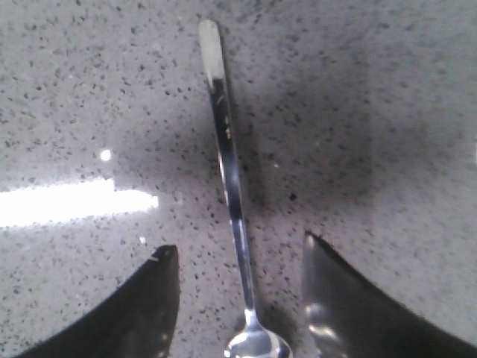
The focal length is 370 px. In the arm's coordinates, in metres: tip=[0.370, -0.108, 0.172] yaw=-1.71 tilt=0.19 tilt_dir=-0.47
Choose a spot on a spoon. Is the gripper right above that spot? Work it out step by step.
Spoon: pixel (256, 342)
Going straight down, the gripper lands at: (236, 215)
Error right in the picture ≈ 0.010 m
Error up in the picture ≈ -0.069 m
Picture right, in the arm's axes = (cos(yaw), sin(yaw)) = (cos(-1.71), sin(-1.71)) = (-0.139, -0.990)
Picture up, in the arm's axes = (-sin(yaw), cos(yaw)) = (0.990, -0.139)
Move = error right × picture right + error up × picture up = 0.010 × (-0.139, -0.990) + (-0.069) × (0.990, -0.139) = (-0.070, 0.000) m
Target = tip + move = (0.370, -0.108) + (-0.070, 0.000) = (0.300, -0.108) m
Distance to move = √((-0.070)² + 0.000²) = 0.070 m
Lined up (within 0.02 m)? 0.070 ≥ 0.02, so no
